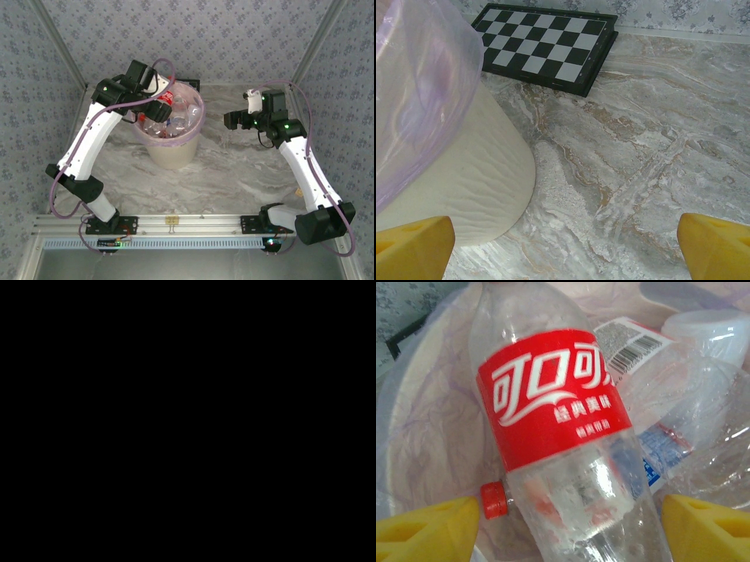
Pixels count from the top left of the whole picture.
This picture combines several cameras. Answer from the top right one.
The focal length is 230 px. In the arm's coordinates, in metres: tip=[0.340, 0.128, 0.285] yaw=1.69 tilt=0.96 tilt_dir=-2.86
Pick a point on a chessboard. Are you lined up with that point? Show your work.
Chessboard: pixel (545, 47)
Going straight down, the gripper lands at: (609, 252)
Error right in the picture ≈ -0.085 m
Error up in the picture ≈ 0.384 m
Picture right, in the arm's axes = (cos(yaw), sin(yaw)) = (cos(1.69), sin(1.69)) = (-0.119, 0.993)
Picture up, in the arm's axes = (-sin(yaw), cos(yaw)) = (-0.993, -0.119)
Move = error right * picture right + error up * picture up = -0.085 * (-0.119, 0.993) + 0.384 * (-0.993, -0.119) = (-0.371, -0.130) m
Target = tip + move = (0.340, 0.128) + (-0.371, -0.130) = (-0.031, -0.002) m
Distance to move = sqrt((-0.371)^2 + (-0.130)^2) = 0.393 m
Lined up (within 0.02 m)? 0.393 >= 0.02, so no
